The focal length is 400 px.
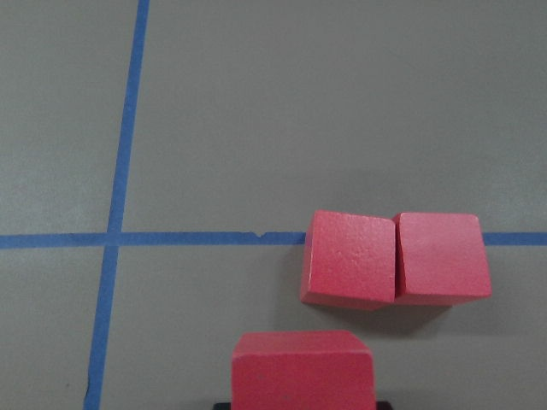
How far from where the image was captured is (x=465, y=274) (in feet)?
0.762

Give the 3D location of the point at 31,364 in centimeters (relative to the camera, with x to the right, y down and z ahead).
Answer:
(-15.4, 10.0, 25.1)

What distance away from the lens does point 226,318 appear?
10.44 inches

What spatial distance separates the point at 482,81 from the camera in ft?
1.111

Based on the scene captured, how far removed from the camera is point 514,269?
282 mm

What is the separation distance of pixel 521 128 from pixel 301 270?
0.218 m

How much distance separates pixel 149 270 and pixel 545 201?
0.981 ft

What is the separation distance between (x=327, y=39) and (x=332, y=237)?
19.9cm

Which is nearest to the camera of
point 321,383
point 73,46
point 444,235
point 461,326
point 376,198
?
point 321,383

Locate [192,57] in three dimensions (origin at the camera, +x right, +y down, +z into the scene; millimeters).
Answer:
(-69, -127, 338)

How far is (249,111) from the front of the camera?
12.64 inches

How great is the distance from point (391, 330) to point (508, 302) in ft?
0.282

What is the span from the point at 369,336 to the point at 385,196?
4.02 inches

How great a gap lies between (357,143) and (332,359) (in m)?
0.206

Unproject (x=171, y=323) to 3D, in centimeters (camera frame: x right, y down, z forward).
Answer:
(-6.8, 7.7, 26.3)

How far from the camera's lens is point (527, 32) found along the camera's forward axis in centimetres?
36.0

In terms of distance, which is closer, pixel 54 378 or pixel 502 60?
pixel 54 378

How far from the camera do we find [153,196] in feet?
0.962

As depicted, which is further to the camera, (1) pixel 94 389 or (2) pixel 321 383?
(1) pixel 94 389

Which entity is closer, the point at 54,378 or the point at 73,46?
the point at 54,378

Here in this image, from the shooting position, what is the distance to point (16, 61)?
331 millimetres

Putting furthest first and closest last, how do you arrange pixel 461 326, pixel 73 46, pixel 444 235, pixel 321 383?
pixel 73 46, pixel 461 326, pixel 444 235, pixel 321 383

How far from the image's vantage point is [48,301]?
0.265 m
